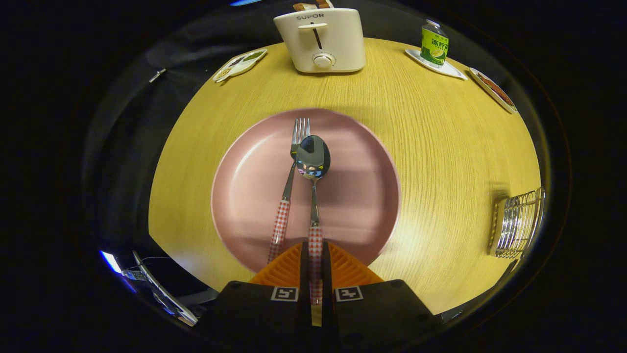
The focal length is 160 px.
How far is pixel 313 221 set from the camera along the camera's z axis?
5.84 inches

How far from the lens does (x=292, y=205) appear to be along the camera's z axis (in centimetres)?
16.6

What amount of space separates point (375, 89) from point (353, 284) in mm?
273

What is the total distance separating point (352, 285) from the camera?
0.07 m

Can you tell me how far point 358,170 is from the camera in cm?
16.3

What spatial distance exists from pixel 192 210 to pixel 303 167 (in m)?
0.21

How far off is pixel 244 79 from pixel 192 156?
241mm

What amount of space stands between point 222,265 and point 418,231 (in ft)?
0.84

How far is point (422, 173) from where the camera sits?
0.509 feet

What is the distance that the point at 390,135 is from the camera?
0.572 feet

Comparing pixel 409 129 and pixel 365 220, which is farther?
pixel 409 129

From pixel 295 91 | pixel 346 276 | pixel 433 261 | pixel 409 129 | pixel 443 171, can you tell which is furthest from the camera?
pixel 295 91

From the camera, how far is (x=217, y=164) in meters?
0.21

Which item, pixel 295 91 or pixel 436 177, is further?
pixel 295 91

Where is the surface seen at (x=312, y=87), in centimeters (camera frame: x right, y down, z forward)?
(-0.9, -18.1, 22.1)

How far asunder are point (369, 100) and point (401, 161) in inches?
4.47

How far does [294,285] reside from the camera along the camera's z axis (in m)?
0.07

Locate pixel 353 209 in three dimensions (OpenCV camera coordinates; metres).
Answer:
(0.036, 0.029, 0.153)

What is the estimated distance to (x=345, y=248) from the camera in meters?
0.14

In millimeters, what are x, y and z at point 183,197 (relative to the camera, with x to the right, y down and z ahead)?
(-241, 30, 214)

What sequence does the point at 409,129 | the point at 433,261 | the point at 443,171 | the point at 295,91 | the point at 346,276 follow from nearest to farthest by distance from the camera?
the point at 346,276 → the point at 433,261 → the point at 443,171 → the point at 409,129 → the point at 295,91

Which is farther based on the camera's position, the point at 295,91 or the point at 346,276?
the point at 295,91

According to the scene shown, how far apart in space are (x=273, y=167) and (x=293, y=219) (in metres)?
0.07
